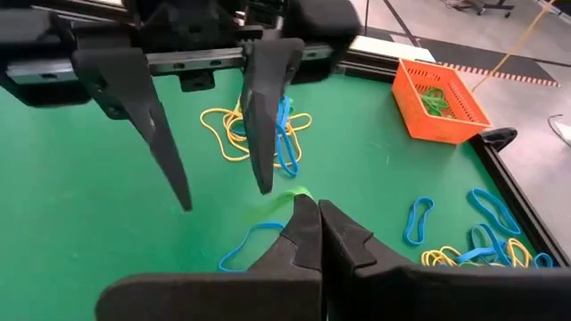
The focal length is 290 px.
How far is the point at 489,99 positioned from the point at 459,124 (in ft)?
8.409

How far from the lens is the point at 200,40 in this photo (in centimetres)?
15.6

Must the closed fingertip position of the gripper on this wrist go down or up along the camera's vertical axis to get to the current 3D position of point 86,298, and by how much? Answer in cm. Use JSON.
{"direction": "down", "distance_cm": 9.0}

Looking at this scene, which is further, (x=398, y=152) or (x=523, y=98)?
(x=523, y=98)

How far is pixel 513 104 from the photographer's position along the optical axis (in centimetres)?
250.5

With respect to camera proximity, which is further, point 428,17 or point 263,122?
point 428,17

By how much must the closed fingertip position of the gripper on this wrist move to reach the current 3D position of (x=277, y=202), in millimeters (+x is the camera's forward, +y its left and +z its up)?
(215, 24, -27)

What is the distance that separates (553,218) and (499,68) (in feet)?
6.076

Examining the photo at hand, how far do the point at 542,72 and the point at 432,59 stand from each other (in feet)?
11.352

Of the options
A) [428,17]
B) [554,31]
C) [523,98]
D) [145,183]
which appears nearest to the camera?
[145,183]

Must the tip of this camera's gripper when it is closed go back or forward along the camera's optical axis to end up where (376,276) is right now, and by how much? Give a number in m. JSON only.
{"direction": "back", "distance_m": 0.053}

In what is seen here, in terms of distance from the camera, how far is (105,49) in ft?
0.415

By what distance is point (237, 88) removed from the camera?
43.7 centimetres

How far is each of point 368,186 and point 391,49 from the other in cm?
40.7

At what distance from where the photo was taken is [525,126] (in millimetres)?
2321

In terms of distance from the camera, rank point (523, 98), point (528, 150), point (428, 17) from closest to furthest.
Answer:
point (528, 150) → point (523, 98) → point (428, 17)

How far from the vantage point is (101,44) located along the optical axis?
129 millimetres

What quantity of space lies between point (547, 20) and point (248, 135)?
6.076 metres

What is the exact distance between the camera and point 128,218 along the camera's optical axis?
0.276 m

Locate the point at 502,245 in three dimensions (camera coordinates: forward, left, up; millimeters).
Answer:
(345, -256, -101)

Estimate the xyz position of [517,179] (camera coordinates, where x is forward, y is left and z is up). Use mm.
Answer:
(1851, -1470, -114)

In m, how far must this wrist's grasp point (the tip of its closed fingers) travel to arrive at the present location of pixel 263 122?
0.062

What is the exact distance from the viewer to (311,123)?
425 millimetres

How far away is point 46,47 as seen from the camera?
0.434 ft

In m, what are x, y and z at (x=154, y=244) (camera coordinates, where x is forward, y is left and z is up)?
(0.266, 0.125, -0.076)

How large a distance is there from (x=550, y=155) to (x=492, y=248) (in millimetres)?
2450

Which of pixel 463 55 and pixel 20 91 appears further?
pixel 463 55
